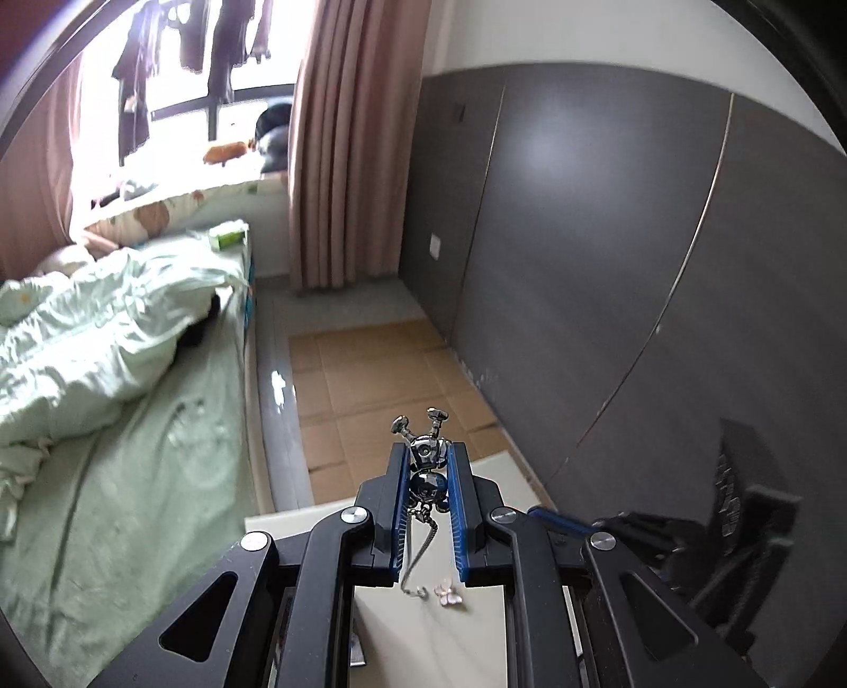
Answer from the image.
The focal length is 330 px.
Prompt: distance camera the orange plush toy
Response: Approximately 56.6 inches.

